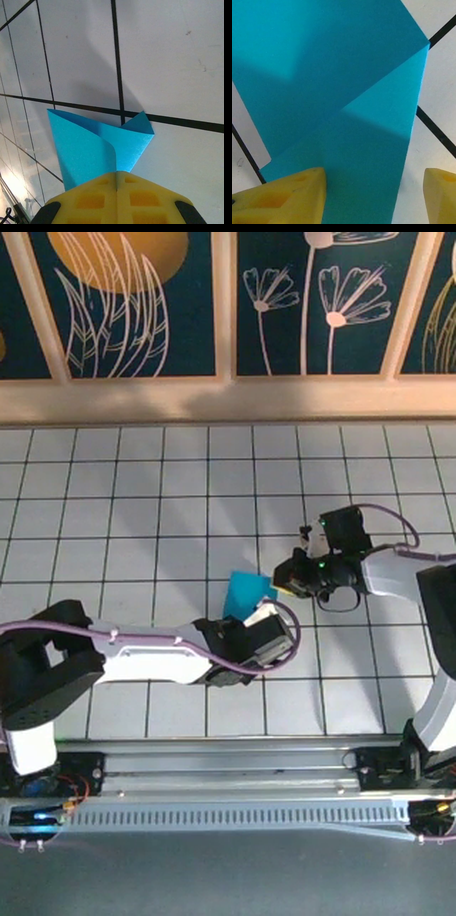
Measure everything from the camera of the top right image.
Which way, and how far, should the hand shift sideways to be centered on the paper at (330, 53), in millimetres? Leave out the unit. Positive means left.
21

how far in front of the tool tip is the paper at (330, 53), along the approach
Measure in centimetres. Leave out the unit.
3.3

